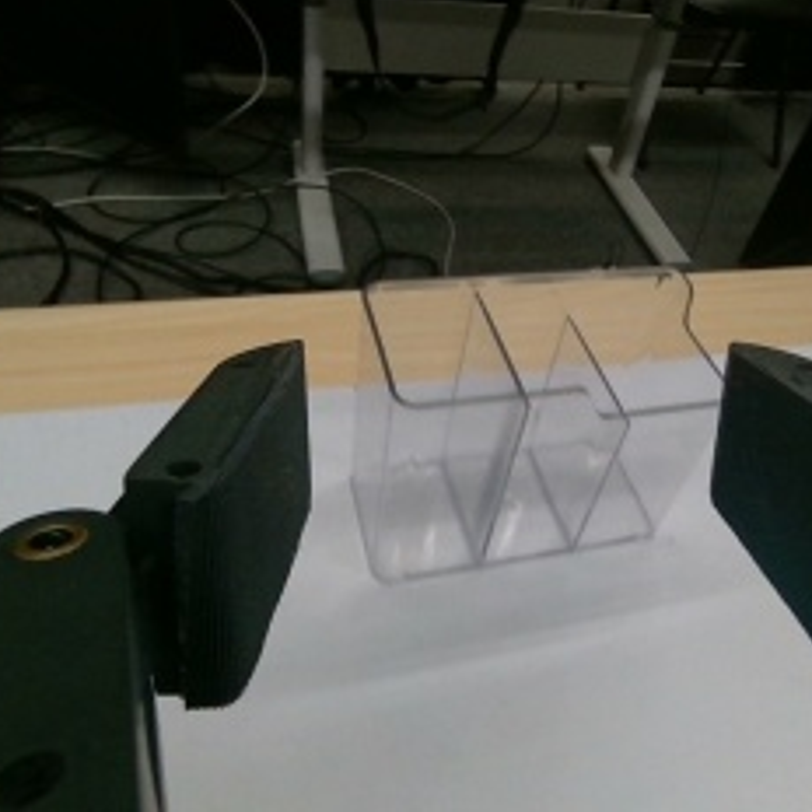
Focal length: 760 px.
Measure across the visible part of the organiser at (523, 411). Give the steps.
Real size ≈ 11.3 cm
Opposite edges: (527, 278), (542, 554)
Size in the image = √((542 - 527)² + (554 - 278)²) = 276 px
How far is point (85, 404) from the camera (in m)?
0.362
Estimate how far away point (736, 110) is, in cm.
227.5
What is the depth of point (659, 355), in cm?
30.9
